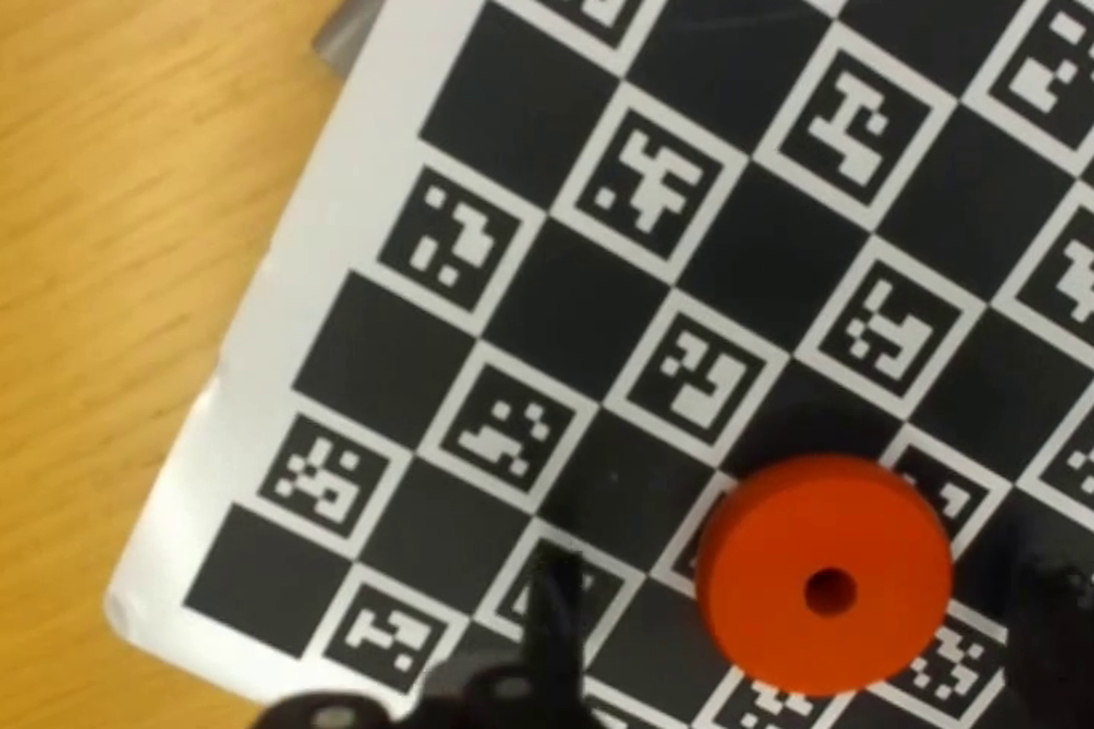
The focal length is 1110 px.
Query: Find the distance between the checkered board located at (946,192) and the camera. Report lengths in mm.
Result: 151 mm
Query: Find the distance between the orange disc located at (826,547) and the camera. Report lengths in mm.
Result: 156 mm
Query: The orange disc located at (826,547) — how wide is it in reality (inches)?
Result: 1.4 in
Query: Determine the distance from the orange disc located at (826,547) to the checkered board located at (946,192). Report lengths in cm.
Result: 5.1 cm
